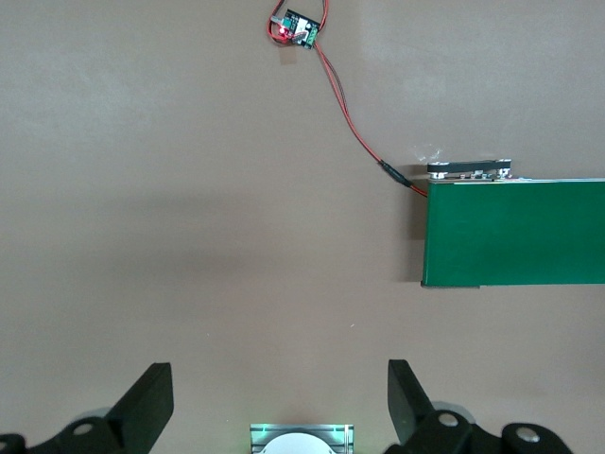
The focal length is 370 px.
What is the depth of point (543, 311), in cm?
60.9
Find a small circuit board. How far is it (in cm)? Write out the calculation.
Position in the image: (297, 27)
Opposite edges: (273, 18), (315, 37)
Apparent size = √((315 - 273)² + (37 - 18)²) = 46 px
Actual size ≈ 6.1 cm
Distance from the camera = focal length · actual size / apparent size = 370 · 6.1 / 46 = 49.1 cm
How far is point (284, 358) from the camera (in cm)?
64.7
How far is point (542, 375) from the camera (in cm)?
64.2
